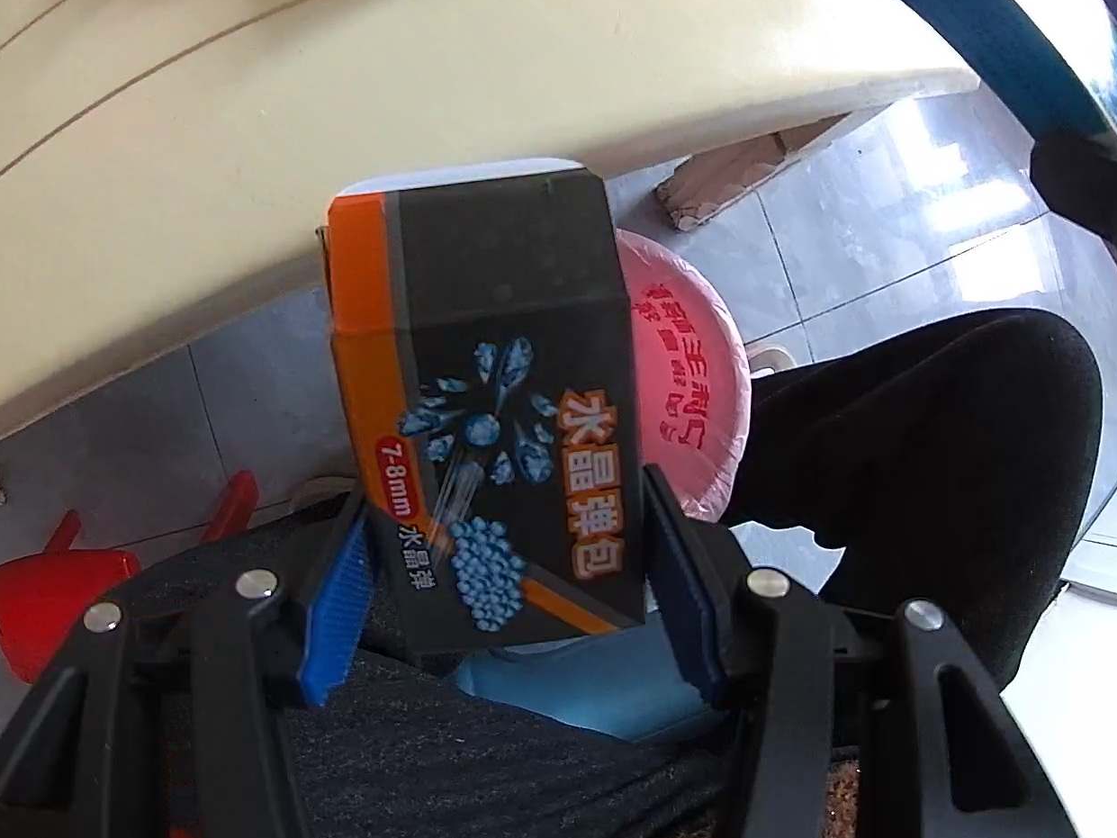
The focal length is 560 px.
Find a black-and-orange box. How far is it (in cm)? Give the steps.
Pixel: (478, 298)
Endpoints: (349, 423), (634, 388)
Size in pixels = sqrt((634 - 349)^2 + (423 - 388)^2) = 287 px
Physical size: about 4.9 cm
Depth = focal length * physical size / size in pixels = 560 * 4.9 / 287 = 9.6 cm
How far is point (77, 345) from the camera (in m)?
0.186
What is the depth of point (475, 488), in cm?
9.4
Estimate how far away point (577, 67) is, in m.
0.211
